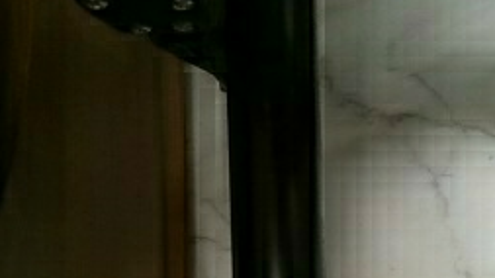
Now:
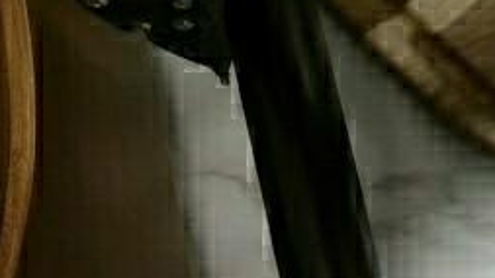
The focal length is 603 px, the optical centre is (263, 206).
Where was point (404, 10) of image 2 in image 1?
out of view
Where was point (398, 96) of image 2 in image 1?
out of view
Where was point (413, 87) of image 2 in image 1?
out of view
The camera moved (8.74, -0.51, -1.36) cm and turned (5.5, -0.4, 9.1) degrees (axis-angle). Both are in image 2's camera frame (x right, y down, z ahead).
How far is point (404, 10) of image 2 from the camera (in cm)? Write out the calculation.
Match in image 1: out of view, so can't triangulate
Depth by eye ≈ 19.4 cm
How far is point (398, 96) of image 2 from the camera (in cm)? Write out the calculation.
Match in image 1: out of view, so can't triangulate
Depth by eye ≈ 20.4 cm
